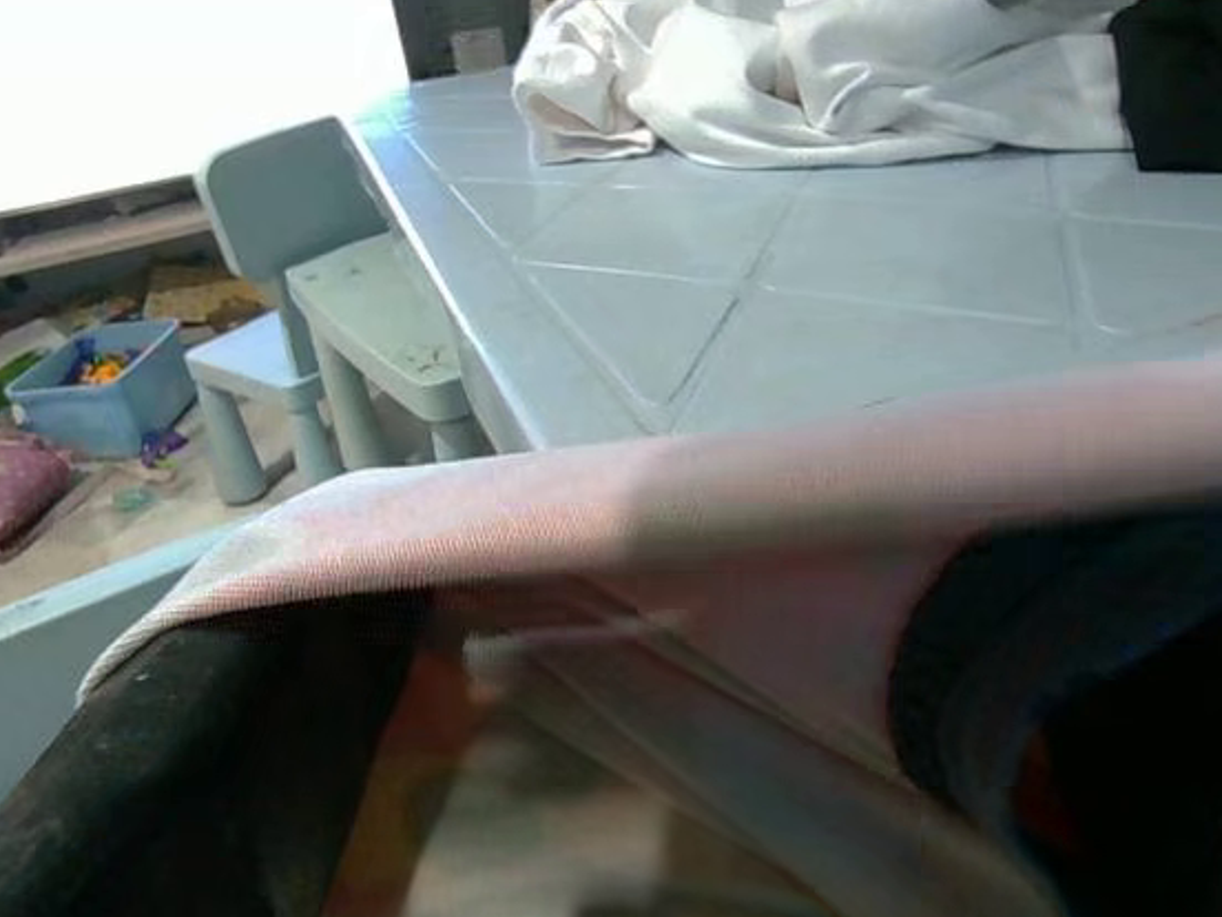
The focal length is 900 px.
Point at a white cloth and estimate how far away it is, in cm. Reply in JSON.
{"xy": [753, 52], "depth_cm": 45.3}
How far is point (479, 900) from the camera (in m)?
0.096
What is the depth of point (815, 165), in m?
0.457
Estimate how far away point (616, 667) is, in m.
0.098
